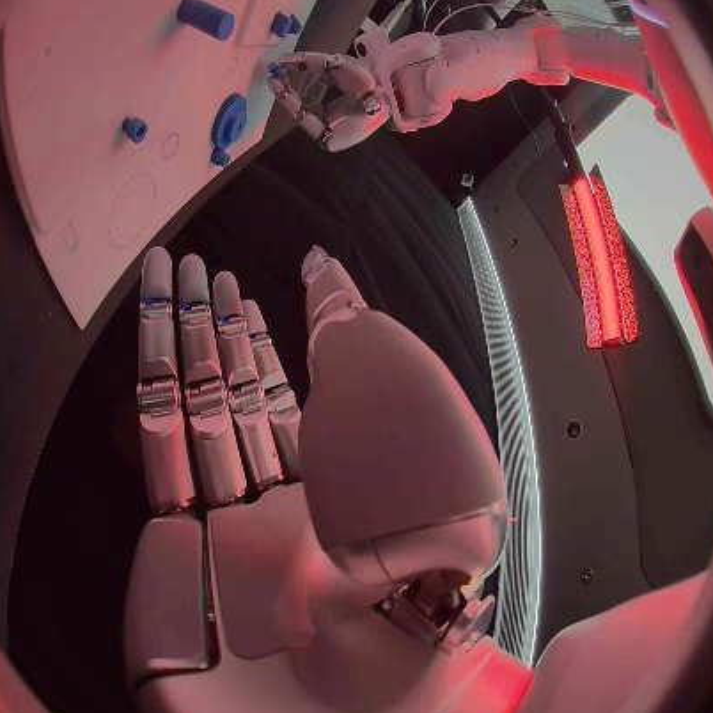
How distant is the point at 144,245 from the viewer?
0.713 ft

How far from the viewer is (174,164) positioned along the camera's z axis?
0.648ft

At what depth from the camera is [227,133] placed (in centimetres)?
25.6

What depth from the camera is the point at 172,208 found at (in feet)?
0.802

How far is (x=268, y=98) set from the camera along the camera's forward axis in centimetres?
31.8

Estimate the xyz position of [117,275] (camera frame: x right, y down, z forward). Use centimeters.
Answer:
(-27.7, -7.3, 18.4)

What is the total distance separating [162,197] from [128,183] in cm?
7.4

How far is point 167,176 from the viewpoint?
0.197m

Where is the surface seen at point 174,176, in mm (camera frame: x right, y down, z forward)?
(-226, -182, 211)

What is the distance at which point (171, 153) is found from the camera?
181 millimetres

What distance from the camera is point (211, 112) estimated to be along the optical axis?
20.4 centimetres

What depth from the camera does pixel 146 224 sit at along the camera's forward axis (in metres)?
0.201

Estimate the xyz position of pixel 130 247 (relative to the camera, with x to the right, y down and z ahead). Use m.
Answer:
(-0.264, -0.101, 0.189)
